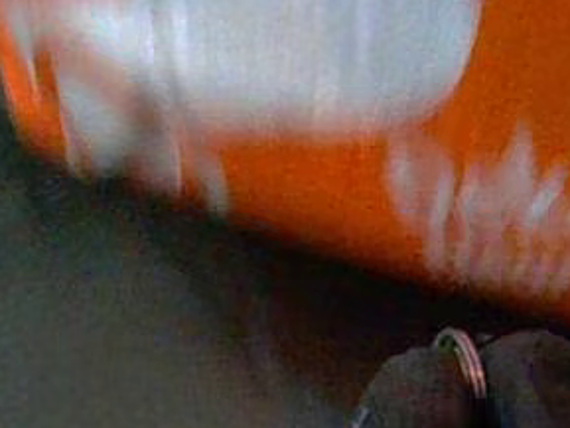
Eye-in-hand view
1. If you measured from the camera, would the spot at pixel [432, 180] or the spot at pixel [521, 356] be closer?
the spot at pixel [521, 356]
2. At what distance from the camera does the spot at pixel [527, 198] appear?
approximately 5.7 inches
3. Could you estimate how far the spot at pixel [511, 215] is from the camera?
approximately 5.9 inches
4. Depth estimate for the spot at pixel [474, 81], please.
approximately 5.2 inches
